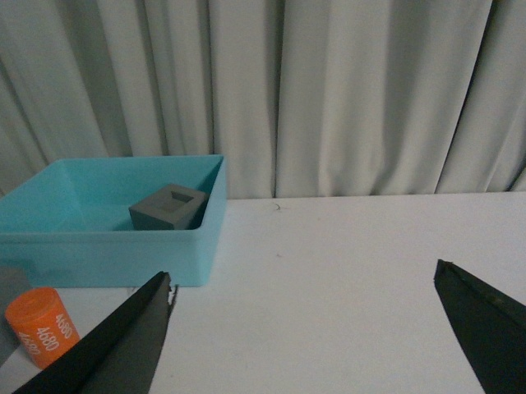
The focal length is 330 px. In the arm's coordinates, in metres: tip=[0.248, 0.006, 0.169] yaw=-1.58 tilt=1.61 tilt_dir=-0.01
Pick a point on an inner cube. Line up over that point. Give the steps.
Inner cube: pixel (168, 208)
Where the gripper would land: below the image
Error right in the image: about -0.157 m
Error up in the image: about 0.351 m
Image right, in the arm's axes = (cos(yaw), sin(yaw)) = (cos(-1.58), sin(-1.58)) = (-0.009, -1.000)
Image up, in the arm's axes = (-sin(yaw), cos(yaw)) = (1.000, -0.009)
Move = error right * image right + error up * image up = -0.157 * (-0.009, -1.000) + 0.351 * (1.000, -0.009) = (0.352, 0.154) m
New position = tip + move = (0.248, 0.006) + (0.352, 0.154) = (0.600, 0.160) m
Length of the move = sqrt(0.352^2 + 0.154^2) = 0.384 m
Lined up before moving (within 0.02 m)? 0.384 >= 0.02, so no
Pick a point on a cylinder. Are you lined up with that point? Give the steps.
Cylinder: pixel (41, 327)
Where the gripper would land: below the image
Error right in the image: about -0.234 m
Error up in the image: about 0.146 m
Image right, in the arm's axes = (cos(yaw), sin(yaw)) = (cos(-1.58), sin(-1.58)) = (-0.009, -1.000)
Image up, in the arm's axes = (-sin(yaw), cos(yaw)) = (1.000, -0.009)
Move = error right * image right + error up * image up = -0.234 * (-0.009, -1.000) + 0.146 * (1.000, -0.009) = (0.148, 0.233) m
New position = tip + move = (0.248, 0.006) + (0.148, 0.233) = (0.396, 0.239) m
Length of the move = sqrt(0.148^2 + 0.233^2) = 0.276 m
Lined up (within 0.02 m)? 0.276 >= 0.02, so no
